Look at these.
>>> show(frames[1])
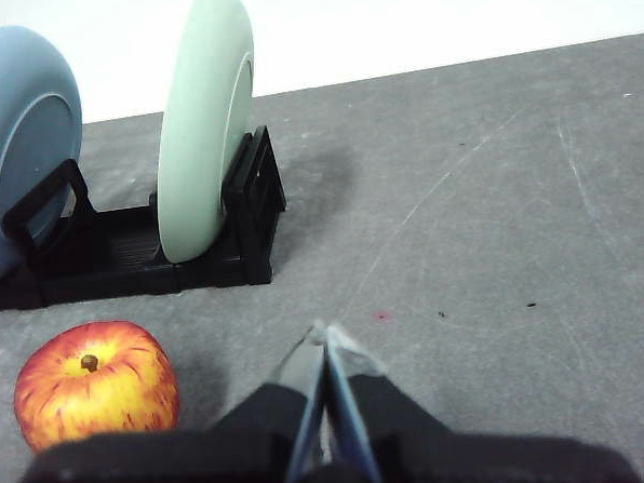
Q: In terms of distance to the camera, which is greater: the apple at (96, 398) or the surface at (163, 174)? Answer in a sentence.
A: Of the apple at (96, 398) and the surface at (163, 174), the camera is farther from the surface at (163, 174).
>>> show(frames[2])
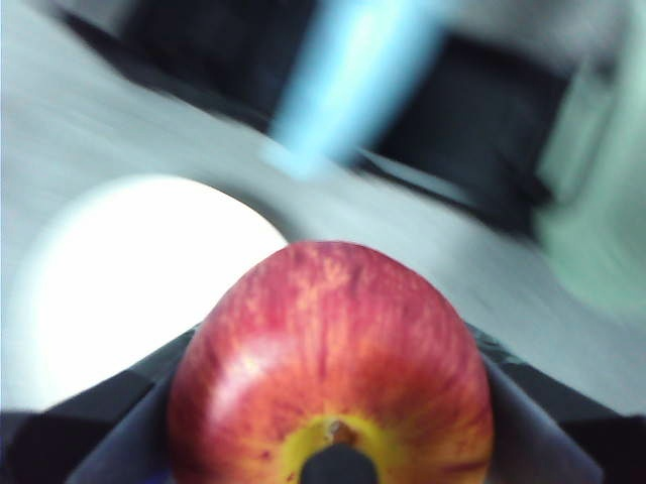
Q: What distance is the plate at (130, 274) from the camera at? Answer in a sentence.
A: The distance between the lens and the plate at (130, 274) is 33 cm.
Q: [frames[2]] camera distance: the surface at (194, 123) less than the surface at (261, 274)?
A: no
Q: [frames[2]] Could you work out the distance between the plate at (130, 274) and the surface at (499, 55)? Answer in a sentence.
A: From the plate at (130, 274) to the surface at (499, 55) it is 30 cm.
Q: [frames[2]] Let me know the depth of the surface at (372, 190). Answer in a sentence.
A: The range from the camera to the surface at (372, 190) is 32 cm.
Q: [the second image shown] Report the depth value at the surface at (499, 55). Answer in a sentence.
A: Seen from the camera, the surface at (499, 55) lies at a depth of 31 cm.
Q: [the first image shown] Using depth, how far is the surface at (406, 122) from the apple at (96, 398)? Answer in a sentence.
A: Measured in 3D, the distance from the surface at (406, 122) to the apple at (96, 398) is 46 cm.
